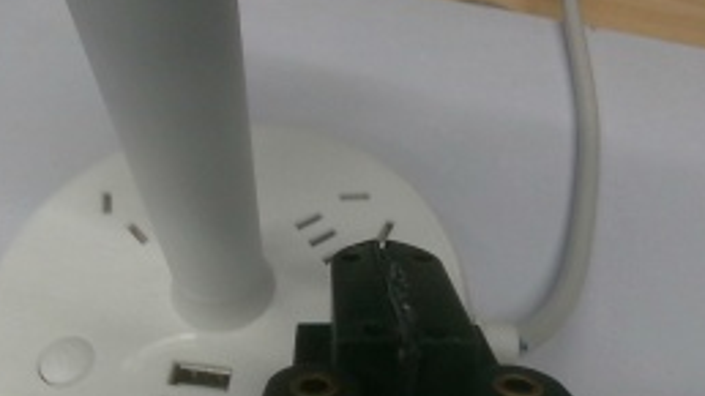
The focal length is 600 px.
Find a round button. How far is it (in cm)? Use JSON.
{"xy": [69, 361], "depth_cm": 13.2}
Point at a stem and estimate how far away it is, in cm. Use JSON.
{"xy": [168, 113], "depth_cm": 8.8}
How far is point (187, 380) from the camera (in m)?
0.129
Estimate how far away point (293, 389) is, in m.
0.072
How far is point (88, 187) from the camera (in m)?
0.160
